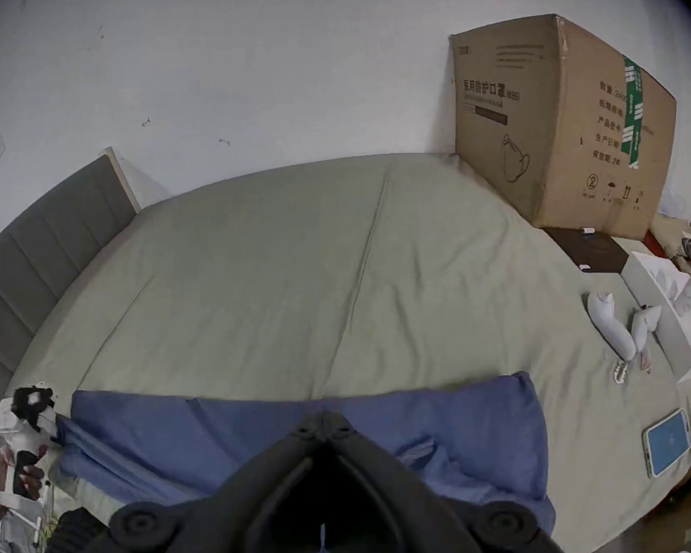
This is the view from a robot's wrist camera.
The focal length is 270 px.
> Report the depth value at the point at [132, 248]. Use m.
approx. 0.693 m
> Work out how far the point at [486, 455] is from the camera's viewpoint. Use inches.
approx. 7.5 in
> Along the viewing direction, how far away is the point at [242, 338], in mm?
approx. 358 mm
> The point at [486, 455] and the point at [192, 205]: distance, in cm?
approx. 106.8 cm
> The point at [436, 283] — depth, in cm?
approx. 40.5 cm
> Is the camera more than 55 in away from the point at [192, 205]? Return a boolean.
false
